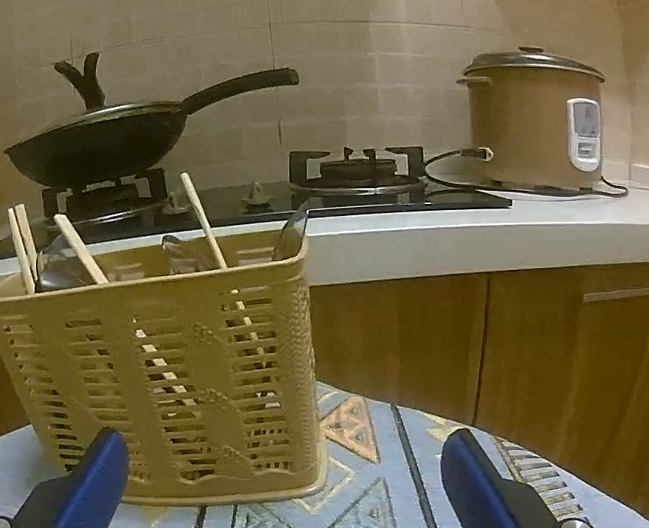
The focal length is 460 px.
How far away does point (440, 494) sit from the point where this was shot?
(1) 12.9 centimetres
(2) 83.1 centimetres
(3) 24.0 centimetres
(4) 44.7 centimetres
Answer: 3
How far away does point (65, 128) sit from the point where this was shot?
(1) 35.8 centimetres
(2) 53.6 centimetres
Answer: 2
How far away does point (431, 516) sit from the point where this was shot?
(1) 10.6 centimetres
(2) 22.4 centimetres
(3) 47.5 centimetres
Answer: 2
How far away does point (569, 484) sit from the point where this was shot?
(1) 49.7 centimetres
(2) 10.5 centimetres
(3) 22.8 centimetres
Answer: 3
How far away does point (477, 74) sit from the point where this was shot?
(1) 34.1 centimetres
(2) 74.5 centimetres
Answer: 2
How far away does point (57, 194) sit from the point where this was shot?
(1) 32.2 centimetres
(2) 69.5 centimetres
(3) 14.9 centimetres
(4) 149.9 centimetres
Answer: 2
